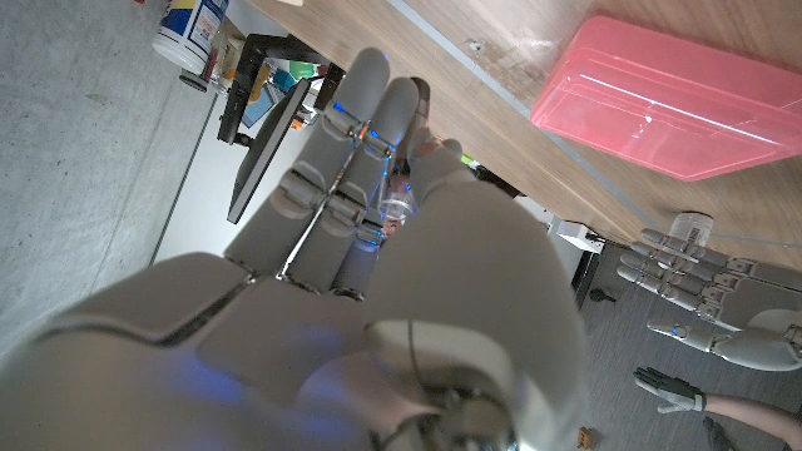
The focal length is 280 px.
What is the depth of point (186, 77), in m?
0.876
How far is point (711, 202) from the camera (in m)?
0.453
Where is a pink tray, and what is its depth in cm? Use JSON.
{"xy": [677, 100], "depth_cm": 23.8}
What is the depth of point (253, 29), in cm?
82.6
